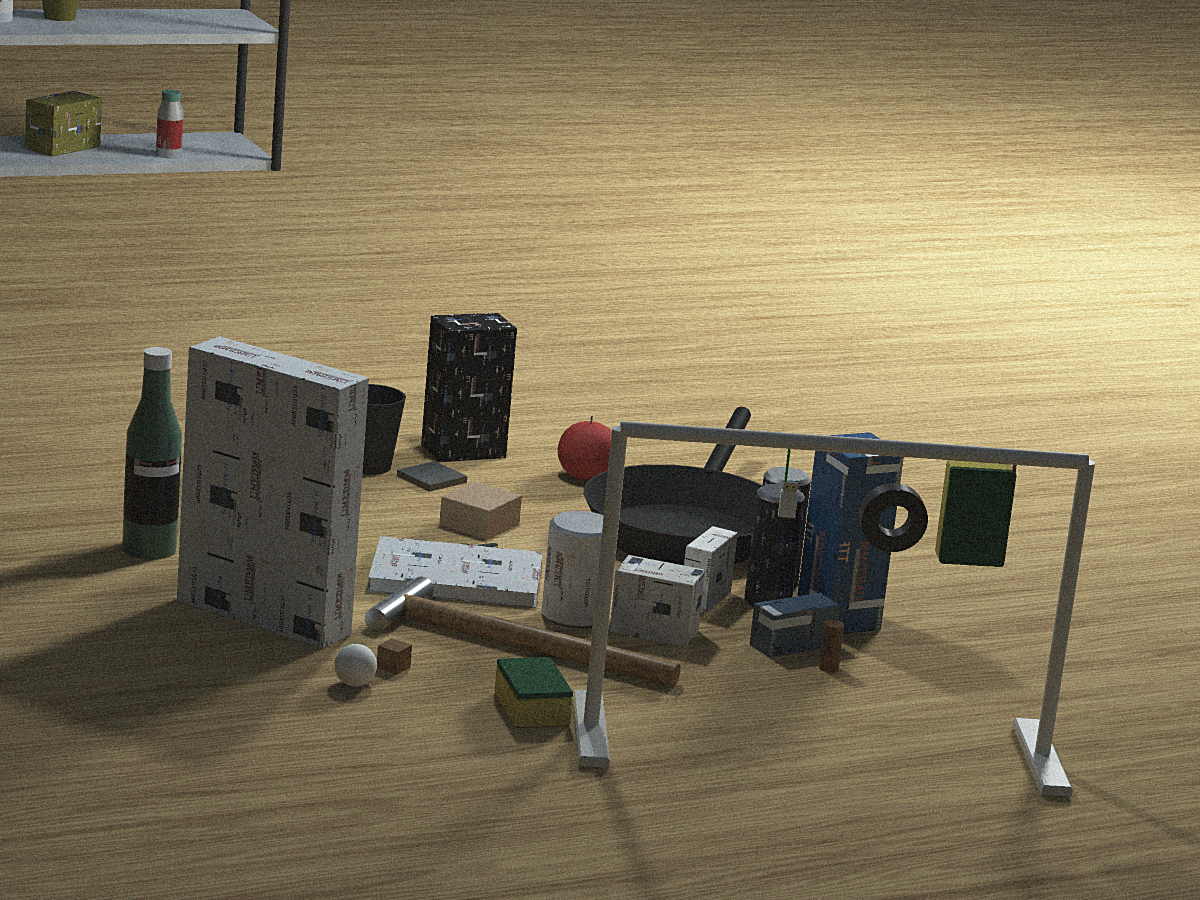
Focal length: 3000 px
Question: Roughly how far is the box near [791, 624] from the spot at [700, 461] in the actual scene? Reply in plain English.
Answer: Just about 2.0 feet.

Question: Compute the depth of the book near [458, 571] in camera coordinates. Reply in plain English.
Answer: 10.8 feet, roughly.

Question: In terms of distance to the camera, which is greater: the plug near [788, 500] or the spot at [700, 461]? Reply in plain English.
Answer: Looks like the spot at [700, 461].

